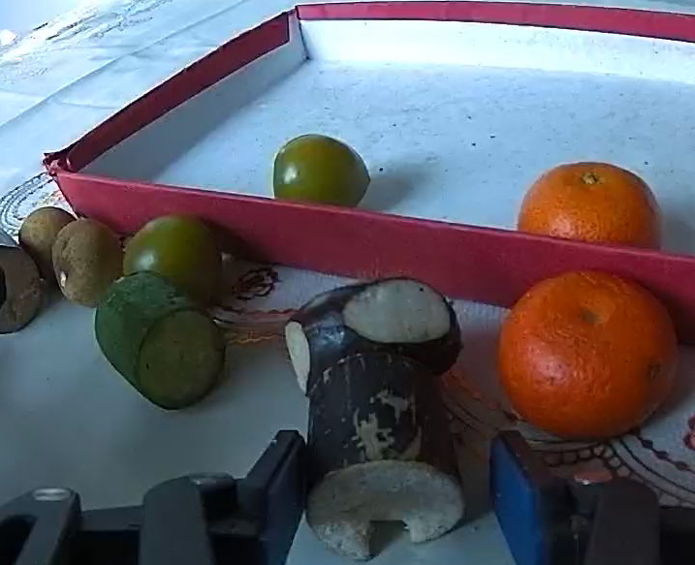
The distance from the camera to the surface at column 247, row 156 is 0.330 meters.
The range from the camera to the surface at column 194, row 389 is 0.205 meters.
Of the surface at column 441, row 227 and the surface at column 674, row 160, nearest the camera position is the surface at column 441, row 227.
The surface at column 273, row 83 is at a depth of 0.396 meters.
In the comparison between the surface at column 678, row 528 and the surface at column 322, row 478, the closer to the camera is the surface at column 678, row 528.
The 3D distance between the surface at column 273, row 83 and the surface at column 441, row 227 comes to 0.230 meters.
